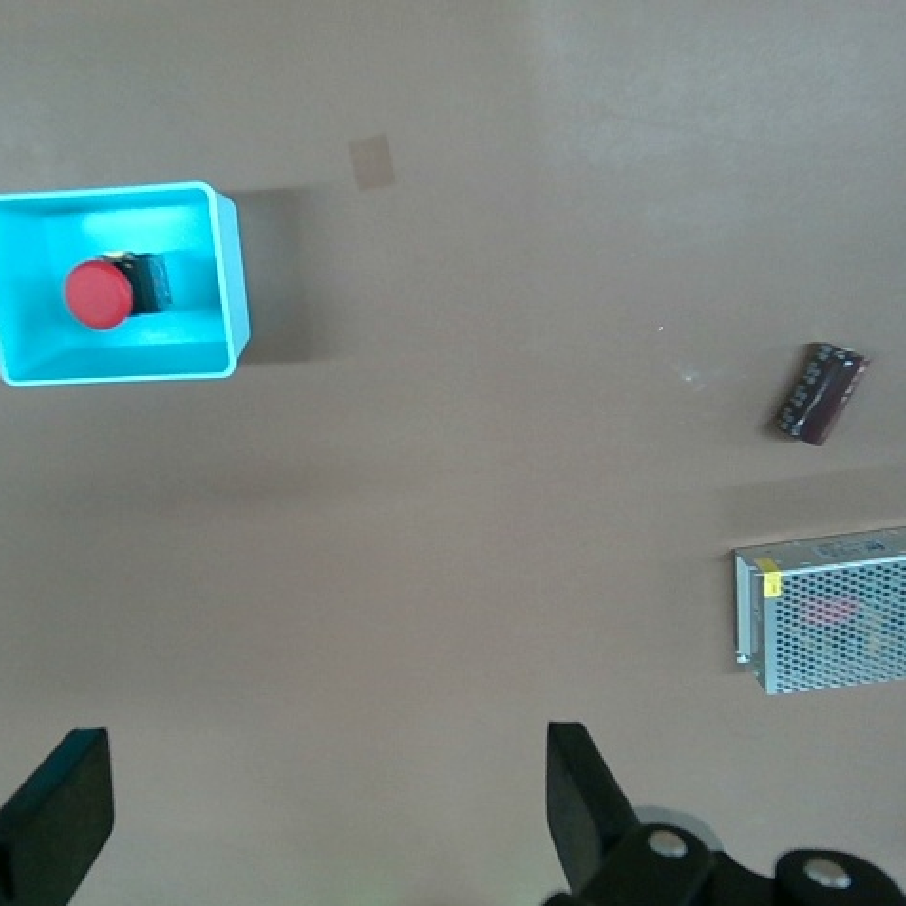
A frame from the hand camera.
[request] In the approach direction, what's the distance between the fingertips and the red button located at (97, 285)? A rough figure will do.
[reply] 26 cm
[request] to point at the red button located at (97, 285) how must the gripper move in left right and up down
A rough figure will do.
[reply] left 15 cm, up 14 cm
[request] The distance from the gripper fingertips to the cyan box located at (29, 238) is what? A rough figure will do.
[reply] 42 cm
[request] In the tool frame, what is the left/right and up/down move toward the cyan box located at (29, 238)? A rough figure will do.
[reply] left 21 cm, up 18 cm
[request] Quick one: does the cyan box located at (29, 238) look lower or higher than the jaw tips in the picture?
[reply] higher
